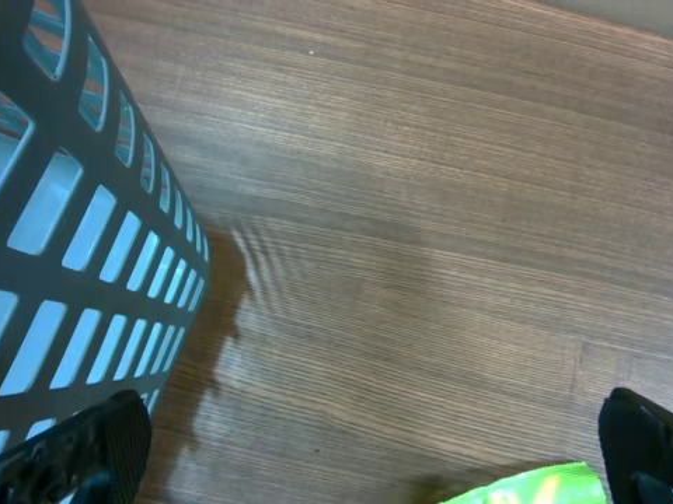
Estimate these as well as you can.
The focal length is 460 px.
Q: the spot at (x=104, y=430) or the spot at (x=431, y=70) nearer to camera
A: The spot at (x=104, y=430)
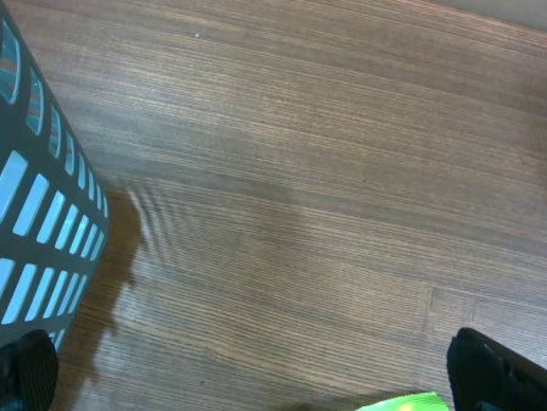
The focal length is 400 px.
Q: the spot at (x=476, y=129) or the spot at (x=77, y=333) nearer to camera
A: The spot at (x=77, y=333)
